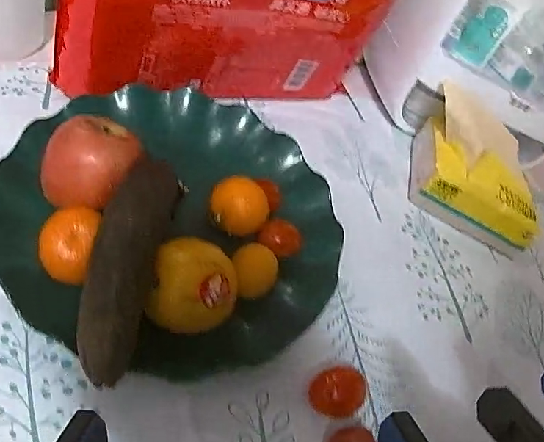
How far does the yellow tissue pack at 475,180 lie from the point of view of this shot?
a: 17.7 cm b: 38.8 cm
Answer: b
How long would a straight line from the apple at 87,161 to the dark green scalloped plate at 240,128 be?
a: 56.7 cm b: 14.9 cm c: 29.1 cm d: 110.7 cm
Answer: b
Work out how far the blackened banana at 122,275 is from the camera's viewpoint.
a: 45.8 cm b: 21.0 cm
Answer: b
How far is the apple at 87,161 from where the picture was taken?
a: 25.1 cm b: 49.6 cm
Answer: a
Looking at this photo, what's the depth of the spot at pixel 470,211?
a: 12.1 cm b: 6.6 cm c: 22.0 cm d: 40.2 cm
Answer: d
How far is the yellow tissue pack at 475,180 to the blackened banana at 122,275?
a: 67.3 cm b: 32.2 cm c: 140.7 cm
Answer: b
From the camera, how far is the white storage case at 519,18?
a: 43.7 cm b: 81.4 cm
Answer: a
